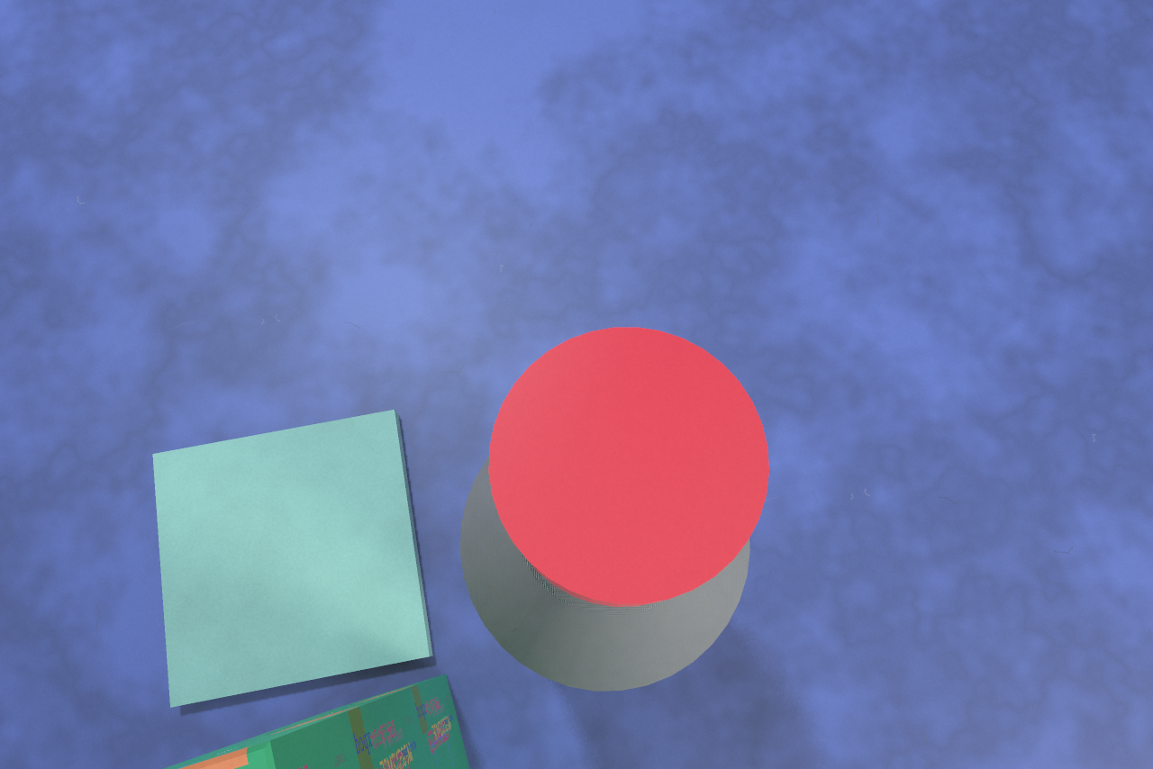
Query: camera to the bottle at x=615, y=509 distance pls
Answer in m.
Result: 0.095
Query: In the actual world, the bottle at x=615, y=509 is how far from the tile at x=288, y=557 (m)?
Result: 0.247
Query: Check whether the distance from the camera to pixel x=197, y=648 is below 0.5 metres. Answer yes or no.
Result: yes
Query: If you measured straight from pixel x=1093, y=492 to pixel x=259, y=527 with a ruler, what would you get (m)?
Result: 0.299
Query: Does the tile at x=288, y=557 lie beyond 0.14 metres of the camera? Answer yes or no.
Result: yes
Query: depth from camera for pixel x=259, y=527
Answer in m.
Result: 0.317
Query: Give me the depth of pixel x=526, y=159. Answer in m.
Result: 0.361
